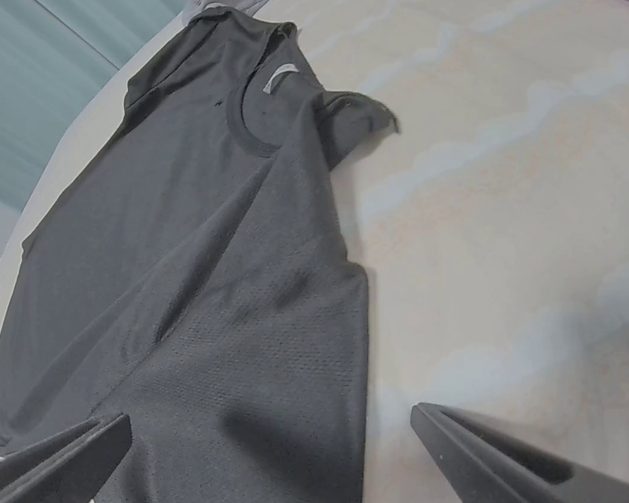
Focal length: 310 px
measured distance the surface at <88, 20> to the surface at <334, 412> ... 187.2 cm.
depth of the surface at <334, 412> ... 9.6 cm.
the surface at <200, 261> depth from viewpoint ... 15.1 cm.
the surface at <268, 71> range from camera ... 23.2 cm.
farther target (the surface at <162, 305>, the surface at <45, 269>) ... The surface at <45, 269>.
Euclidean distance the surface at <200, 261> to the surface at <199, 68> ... 27.2 cm.
